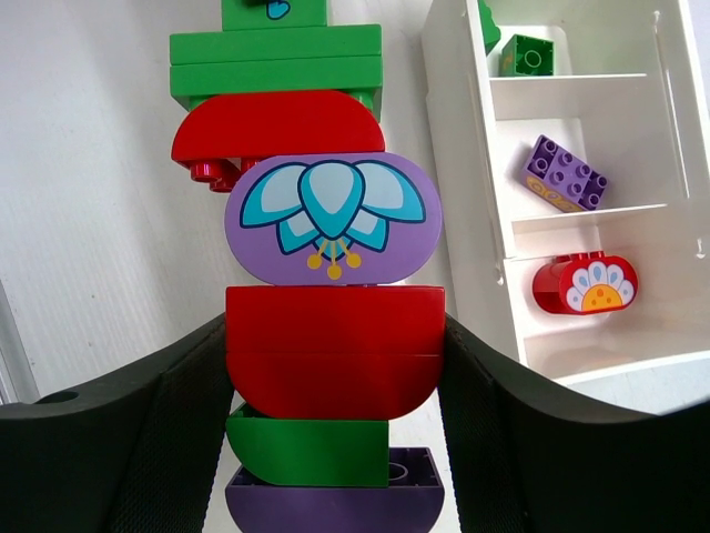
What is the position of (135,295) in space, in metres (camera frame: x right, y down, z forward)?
(-0.141, 0.015, 0.277)

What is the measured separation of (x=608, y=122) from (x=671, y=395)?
0.22m

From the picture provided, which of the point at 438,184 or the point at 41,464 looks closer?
the point at 41,464

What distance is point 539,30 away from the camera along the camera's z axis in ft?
1.12

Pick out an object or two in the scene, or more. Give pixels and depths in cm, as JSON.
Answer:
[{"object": "white tray", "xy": [460, 167], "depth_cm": 27.0}, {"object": "green brick", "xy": [526, 53], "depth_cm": 31.5}]

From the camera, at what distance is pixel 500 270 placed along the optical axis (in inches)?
9.18

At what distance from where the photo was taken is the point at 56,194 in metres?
0.27

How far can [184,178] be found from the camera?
0.947ft

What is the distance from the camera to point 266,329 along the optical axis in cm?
12.2

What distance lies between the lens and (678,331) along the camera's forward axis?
10.51 inches

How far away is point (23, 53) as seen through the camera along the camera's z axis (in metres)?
0.28

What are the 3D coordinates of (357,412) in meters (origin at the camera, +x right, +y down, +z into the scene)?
(0.001, 0.039, 0.121)

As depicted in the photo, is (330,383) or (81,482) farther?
(330,383)

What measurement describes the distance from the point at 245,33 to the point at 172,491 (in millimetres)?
121

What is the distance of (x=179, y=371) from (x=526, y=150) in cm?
31.1

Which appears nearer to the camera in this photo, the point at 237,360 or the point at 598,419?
the point at 598,419

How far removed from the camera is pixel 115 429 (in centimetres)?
7.1

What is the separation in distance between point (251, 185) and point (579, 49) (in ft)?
1.10
